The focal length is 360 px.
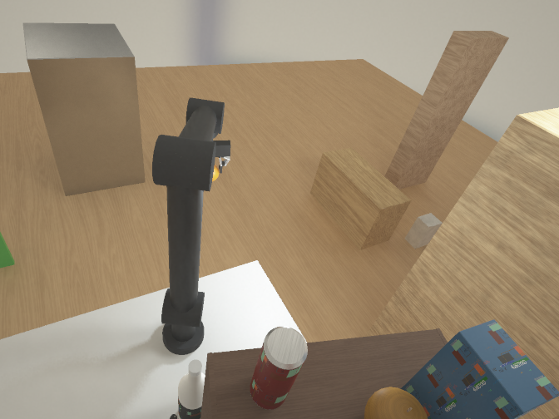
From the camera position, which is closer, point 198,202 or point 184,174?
point 184,174

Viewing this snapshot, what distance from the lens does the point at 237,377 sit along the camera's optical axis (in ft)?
1.686

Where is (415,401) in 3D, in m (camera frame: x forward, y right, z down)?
(0.471, 0.174, 0.247)

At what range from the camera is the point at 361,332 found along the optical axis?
223.2cm

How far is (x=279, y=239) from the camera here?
2.688 metres

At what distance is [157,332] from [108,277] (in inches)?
48.75

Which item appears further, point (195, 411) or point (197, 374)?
point (195, 411)

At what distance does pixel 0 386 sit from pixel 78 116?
180.9 centimetres

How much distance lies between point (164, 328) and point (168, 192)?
0.585 m

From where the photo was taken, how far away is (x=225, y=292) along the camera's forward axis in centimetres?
129.3

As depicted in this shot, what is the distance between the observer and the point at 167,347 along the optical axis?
3.561 ft

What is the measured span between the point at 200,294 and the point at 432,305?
1.191m

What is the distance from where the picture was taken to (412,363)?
0.584 meters

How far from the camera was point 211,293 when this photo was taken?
1.277 m

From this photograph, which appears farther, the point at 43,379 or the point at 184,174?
the point at 43,379

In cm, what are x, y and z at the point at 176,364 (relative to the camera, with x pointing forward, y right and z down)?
(107.3, -31.4, 47.2)

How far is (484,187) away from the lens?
1.383 meters
